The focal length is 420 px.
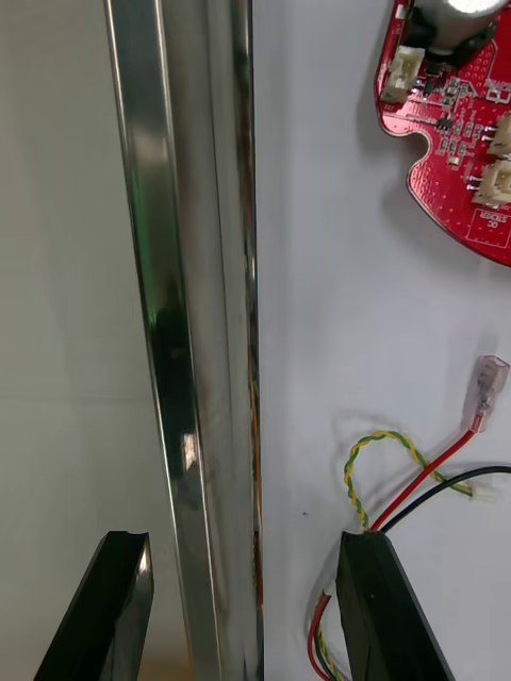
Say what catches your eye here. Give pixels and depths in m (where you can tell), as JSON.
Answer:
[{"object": "black cable", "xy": [489, 469]}, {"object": "red circuit board", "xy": [458, 137], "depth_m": 0.092}]

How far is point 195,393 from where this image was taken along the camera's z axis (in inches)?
4.13

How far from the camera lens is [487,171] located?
91mm

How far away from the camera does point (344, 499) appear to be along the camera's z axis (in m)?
0.147

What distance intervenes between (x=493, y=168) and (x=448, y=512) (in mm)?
111

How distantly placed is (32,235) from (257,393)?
87 mm

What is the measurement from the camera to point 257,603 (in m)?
0.165

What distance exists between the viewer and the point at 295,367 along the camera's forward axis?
0.132 meters

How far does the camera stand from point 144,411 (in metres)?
0.150

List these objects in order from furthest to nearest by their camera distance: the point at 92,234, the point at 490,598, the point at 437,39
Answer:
the point at 490,598 → the point at 92,234 → the point at 437,39

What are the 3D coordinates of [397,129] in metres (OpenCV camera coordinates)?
(0.034, -0.048, 0.094)

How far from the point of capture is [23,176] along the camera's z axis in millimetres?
125

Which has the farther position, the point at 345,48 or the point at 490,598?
the point at 490,598

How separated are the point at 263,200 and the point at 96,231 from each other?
5.3cm

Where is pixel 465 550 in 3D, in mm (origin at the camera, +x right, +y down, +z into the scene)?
(78, 75, 147)

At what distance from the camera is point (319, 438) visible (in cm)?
14.0

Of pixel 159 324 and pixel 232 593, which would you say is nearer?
pixel 159 324

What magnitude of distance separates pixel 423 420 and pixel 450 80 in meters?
0.092
